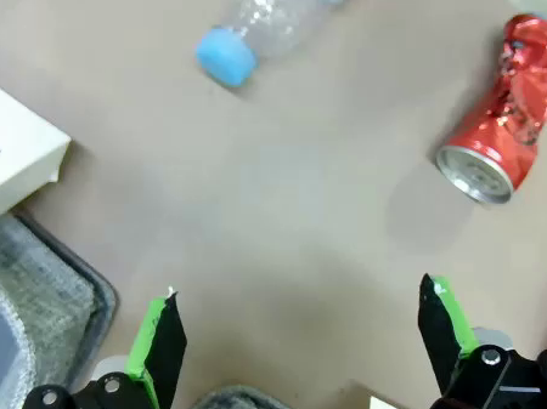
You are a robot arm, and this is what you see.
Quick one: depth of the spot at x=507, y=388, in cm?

Roughly 8.8 cm.

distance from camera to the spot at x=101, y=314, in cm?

It's 23.1 cm away.

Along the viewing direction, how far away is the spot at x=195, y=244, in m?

The spot at x=195, y=244 sits about 0.250 m away.

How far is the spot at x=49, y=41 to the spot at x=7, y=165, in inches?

Approximately 4.5 in.

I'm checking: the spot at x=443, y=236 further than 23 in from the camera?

no

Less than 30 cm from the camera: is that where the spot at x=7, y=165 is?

yes

